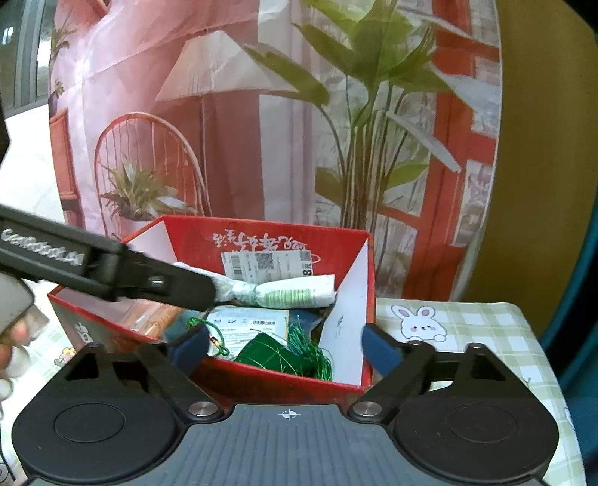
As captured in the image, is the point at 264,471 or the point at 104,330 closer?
the point at 264,471

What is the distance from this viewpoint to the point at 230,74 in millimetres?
384

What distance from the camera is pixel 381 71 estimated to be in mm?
329

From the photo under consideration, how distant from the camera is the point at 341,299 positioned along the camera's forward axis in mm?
312

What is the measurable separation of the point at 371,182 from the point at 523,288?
38.6cm

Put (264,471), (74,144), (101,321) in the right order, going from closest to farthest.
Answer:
(264,471)
(101,321)
(74,144)

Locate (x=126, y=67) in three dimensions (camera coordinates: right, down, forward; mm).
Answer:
(-354, -431, 433)

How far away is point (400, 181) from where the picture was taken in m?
0.413

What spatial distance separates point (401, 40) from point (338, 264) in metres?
0.352

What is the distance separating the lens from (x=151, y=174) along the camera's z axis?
0.522 meters

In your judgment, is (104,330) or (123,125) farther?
(123,125)

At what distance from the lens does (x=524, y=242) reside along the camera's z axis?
1.242 ft

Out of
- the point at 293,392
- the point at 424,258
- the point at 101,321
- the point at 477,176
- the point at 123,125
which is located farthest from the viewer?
the point at 123,125

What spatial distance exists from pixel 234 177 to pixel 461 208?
0.391 m

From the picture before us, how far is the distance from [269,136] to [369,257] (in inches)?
10.96

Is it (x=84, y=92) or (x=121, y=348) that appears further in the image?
(x=84, y=92)

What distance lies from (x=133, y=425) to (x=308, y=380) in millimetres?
111

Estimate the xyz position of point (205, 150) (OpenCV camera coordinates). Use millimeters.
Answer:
(-145, -201, 466)

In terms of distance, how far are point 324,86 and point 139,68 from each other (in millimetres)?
397

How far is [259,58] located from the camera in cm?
36.0

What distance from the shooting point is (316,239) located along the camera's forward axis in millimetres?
343

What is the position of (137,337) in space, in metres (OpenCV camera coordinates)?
(-0.104, 0.053, 0.171)

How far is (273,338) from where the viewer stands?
0.267m
